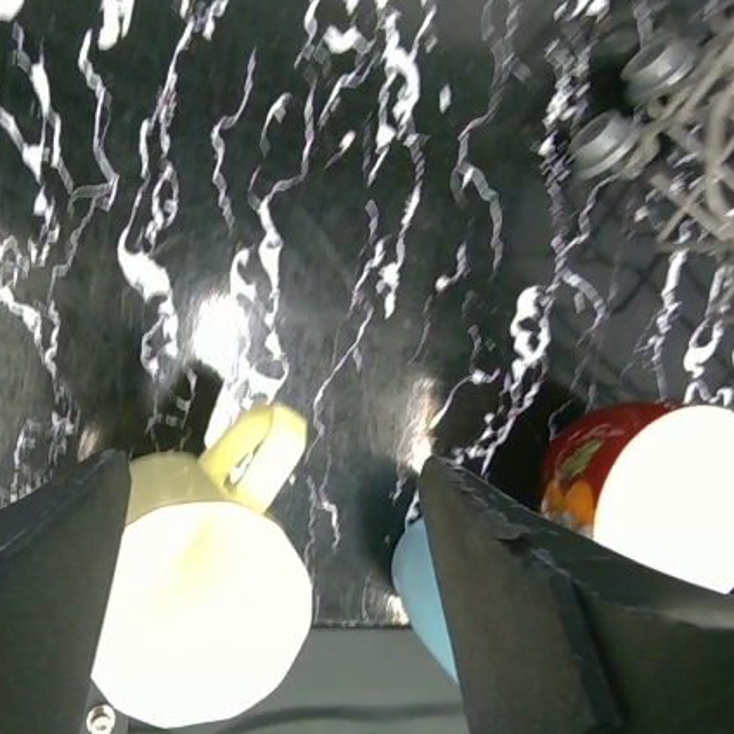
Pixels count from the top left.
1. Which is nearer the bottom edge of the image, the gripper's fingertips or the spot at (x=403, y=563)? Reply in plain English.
The spot at (x=403, y=563) is closer to the bottom edge than the gripper's fingertips.
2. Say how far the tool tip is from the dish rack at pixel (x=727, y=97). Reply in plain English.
Estimated at 0.34 metres.
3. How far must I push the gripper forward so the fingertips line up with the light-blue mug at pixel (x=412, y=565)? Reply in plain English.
The light-blue mug at pixel (x=412, y=565) is 0.08 metres ahead.
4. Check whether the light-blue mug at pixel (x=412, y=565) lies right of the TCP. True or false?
True
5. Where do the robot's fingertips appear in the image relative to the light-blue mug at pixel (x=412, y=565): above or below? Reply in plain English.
In the image, the robot's fingertips are above the light-blue mug at pixel (x=412, y=565).
